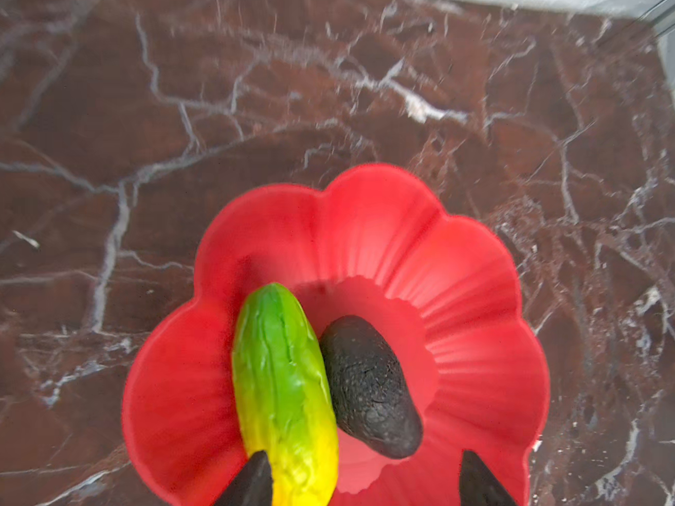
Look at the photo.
For alignment with the oblong fruit at pixel (286, 413), what lateral step should the arm take?
[A] right 0.039 m
[B] left 0.039 m
[B] left 0.039 m

Estimate how much forward motion is left before the fingertips draw even with the avocado.
[A] 0.141 m
[B] 0.084 m
[B] 0.084 m

Sideways distance, fingertips to the fruit bowl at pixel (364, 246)? Use metres.
Right 0.003 m.

how far do the fingers have to go forward to get to the fruit bowl
[A] 0.311 m
[B] 0.588 m
[C] 0.164 m
[D] 0.087 m
[C] 0.164 m

I need the approach-axis distance from the fingertips to the oblong fruit at pixel (286, 413).
[A] 0.042 m
[B] 0.069 m
[B] 0.069 m

